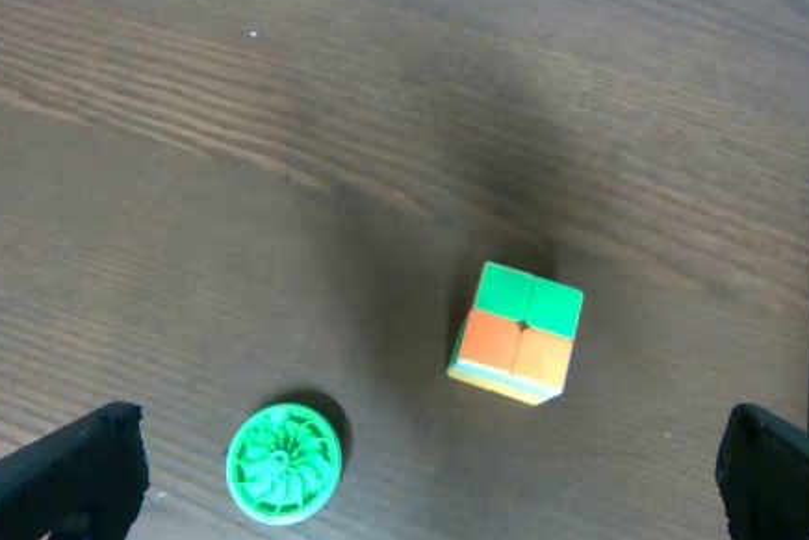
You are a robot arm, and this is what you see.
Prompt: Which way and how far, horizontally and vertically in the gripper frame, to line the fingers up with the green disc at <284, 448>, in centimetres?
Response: Left 6.3 centimetres, then down 14.1 centimetres

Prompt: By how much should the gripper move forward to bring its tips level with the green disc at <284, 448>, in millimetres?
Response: 130 millimetres

